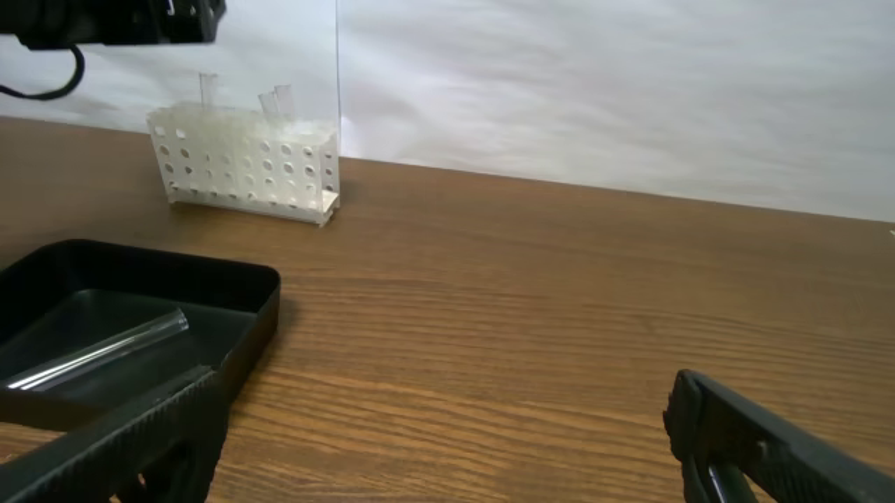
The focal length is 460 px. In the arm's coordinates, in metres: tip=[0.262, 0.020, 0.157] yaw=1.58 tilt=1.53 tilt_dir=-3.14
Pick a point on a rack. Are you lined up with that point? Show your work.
Rack: at (246, 166)
Where the gripper would land if lowered vertically: below the picture
Error right in the picture ≈ -0.204 m
Error up in the picture ≈ 0.376 m
Picture right, in the arm's axes = (cos(yaw), sin(yaw)) = (cos(1.58), sin(1.58)) = (-0.009, 1.000)
Picture up, in the arm's axes = (-sin(yaw), cos(yaw)) = (-1.000, -0.009)
Move = error right × picture right + error up × picture up = -0.204 × (-0.009, 1.000) + 0.376 × (-1.000, -0.009) = (-0.374, -0.207) m
Target = tip + move = (0.262, 0.020) + (-0.374, -0.207) = (-0.112, -0.187) m
Distance to move = √((-0.374)² + (-0.207)²) = 0.427 m
Lined up (within 0.02 m)? 0.427 ≥ 0.02, so no
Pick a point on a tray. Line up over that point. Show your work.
Tray: at (252, 285)
Where the gripper would land if lowered vertically: below the picture
Error right in the picture ≈ -0.140 m
Error up in the picture ≈ 0.213 m
Picture right, in the arm's axes = (cos(yaw), sin(yaw)) = (cos(1.58), sin(1.58)) = (-0.009, 1.000)
Picture up, in the arm's axes = (-sin(yaw), cos(yaw)) = (-1.000, -0.009)
Move = error right × picture right + error up × picture up = -0.140 × (-0.009, 1.000) + 0.213 × (-1.000, -0.009) = (-0.212, -0.142) m
Target = tip + move = (0.262, 0.020) + (-0.212, -0.142) = (0.050, -0.122) m
Distance to move = √((-0.212)² + (-0.142)²) = 0.255 m
Lined up before the move (within 0.02 m)? 0.255 ≥ 0.02, so no
